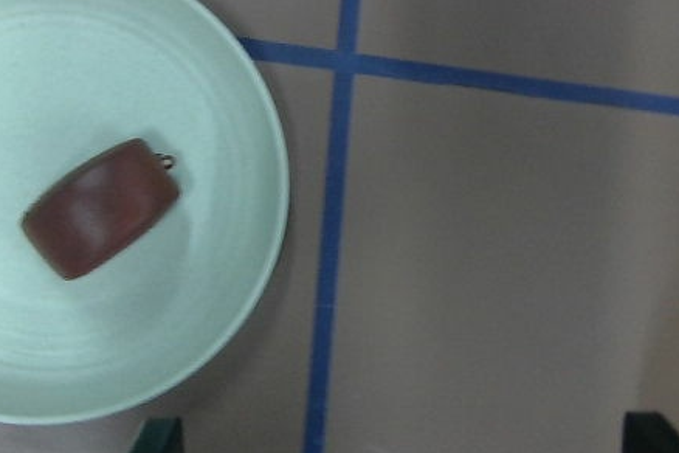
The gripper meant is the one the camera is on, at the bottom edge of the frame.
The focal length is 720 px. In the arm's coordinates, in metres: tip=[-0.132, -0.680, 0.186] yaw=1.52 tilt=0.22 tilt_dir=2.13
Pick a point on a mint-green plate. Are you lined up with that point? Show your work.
Mint-green plate: at (5, 62)
Spot straight below the gripper: (300, 303)
Gap right in the image ≈ -0.130 m
Gap up in the image ≈ 0.112 m
Image right, in the arm's axes = (cos(yaw), sin(yaw)) = (cos(1.52), sin(1.52)) = (0.051, 0.999)
Image up, in the arm's axes = (-sin(yaw), cos(yaw)) = (-0.999, 0.051)
Move = gap right × image right + gap up × image up = -0.130 × (0.051, 0.999) + 0.112 × (-0.999, 0.051) = (-0.119, -0.124) m
Target = tip + move = (-0.132, -0.680) + (-0.119, -0.124) = (-0.251, -0.804) m
Length of the move = √((-0.119)² + (-0.124)²) = 0.172 m
Lined up (within 0.02 m)? 0.172 ≥ 0.02, so no
